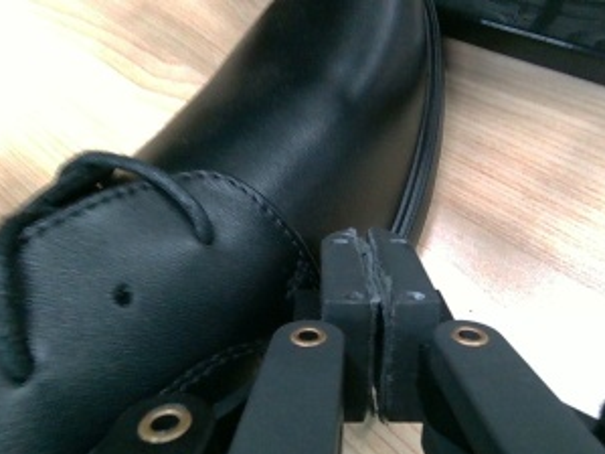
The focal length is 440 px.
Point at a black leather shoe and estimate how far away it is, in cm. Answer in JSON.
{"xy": [140, 272], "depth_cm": 8.7}
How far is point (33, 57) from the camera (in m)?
0.274
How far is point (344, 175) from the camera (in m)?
0.100
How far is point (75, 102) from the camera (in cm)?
24.4
